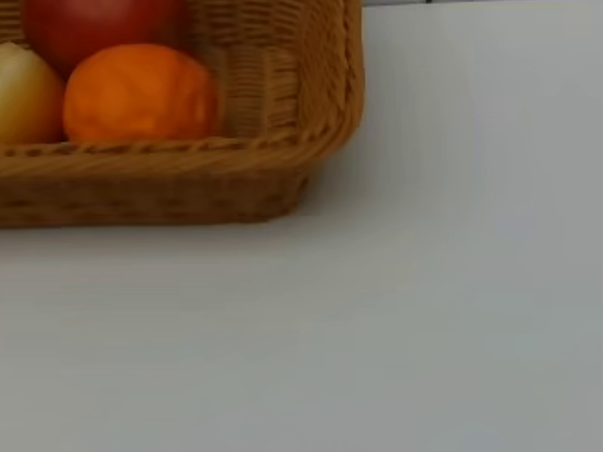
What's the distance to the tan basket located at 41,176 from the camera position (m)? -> 0.472 metres
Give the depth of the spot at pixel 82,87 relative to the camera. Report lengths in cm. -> 51.7 centimetres
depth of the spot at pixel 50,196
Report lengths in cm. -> 50.6 centimetres
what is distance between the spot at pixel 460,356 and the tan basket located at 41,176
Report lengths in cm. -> 19.3 centimetres
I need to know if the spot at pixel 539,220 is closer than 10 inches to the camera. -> nope
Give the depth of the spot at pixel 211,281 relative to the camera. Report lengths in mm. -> 511 millimetres
